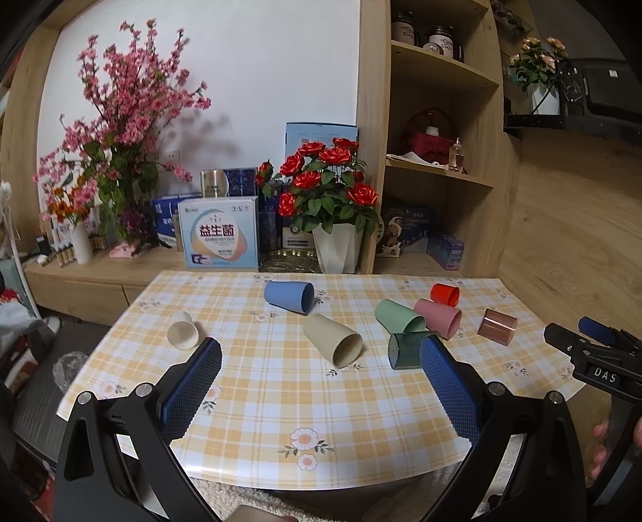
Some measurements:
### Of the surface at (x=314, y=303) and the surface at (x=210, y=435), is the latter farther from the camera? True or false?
False.

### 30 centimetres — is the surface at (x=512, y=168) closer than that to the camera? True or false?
False.

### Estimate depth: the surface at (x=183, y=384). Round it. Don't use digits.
Seven centimetres.

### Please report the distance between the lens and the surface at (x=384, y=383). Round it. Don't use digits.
Thirty-eight centimetres.

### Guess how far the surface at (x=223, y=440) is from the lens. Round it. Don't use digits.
Twenty-seven centimetres.

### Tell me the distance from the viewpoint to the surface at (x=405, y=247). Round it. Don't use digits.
One hundred two centimetres.

